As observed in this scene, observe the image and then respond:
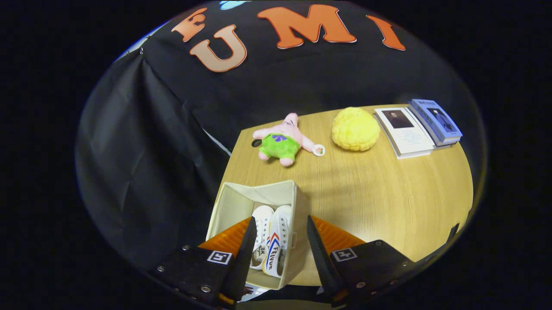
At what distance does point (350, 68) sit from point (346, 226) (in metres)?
0.71

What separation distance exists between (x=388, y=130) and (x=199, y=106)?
105.9 cm

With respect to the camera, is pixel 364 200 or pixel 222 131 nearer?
pixel 364 200

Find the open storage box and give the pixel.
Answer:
(258, 193)

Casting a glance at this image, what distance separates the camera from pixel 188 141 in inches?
32.53

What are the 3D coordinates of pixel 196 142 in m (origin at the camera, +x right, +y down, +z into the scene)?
(-0.598, -0.150, 0.878)

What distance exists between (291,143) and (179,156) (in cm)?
76.7

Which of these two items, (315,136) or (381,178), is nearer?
(381,178)

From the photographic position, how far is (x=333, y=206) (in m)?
0.39

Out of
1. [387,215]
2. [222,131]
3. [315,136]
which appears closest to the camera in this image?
[387,215]

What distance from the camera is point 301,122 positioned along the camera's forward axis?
671mm

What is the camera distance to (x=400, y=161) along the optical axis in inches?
14.26

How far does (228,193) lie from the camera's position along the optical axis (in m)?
0.40

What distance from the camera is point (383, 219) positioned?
0.968 ft

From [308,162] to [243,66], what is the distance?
0.60 metres

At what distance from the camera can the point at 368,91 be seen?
50.4 cm

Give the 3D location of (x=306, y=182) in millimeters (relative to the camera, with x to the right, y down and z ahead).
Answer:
(93, 87, 483)

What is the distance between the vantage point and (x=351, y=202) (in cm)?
37.4
